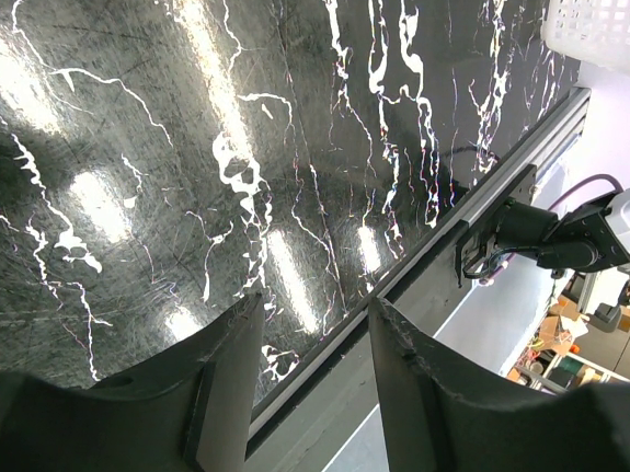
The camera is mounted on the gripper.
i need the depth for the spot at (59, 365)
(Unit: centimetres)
20.4 cm
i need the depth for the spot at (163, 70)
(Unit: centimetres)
19.5 cm
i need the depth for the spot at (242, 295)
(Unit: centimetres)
27.6 cm
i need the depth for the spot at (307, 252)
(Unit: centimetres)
30.9 cm
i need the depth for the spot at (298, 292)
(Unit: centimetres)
31.7 cm
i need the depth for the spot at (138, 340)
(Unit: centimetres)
23.2 cm
